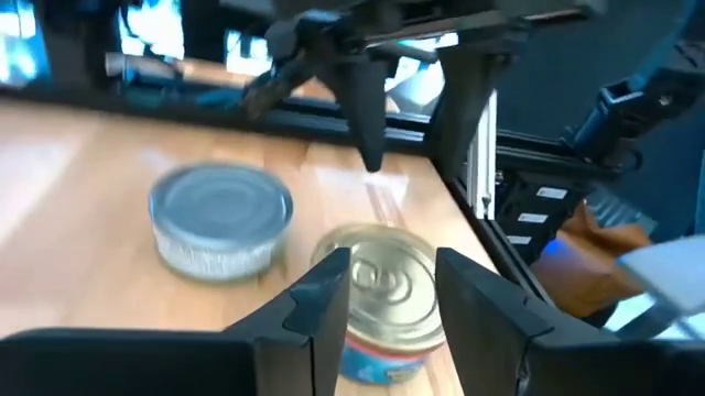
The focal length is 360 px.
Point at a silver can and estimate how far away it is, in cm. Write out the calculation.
Location: (220, 215)
Endpoints: (151, 222), (290, 222)
Size in pixels = 290 - 151 = 139 px
Physical size: about 7.7 cm
Depth = focal length * physical size / size in pixels = 360 * 7.7 / 139 = 19.9 cm
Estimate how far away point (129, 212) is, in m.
0.235
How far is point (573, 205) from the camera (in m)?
0.476
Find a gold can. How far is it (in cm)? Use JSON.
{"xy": [387, 292], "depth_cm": 18.4}
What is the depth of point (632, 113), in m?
0.417
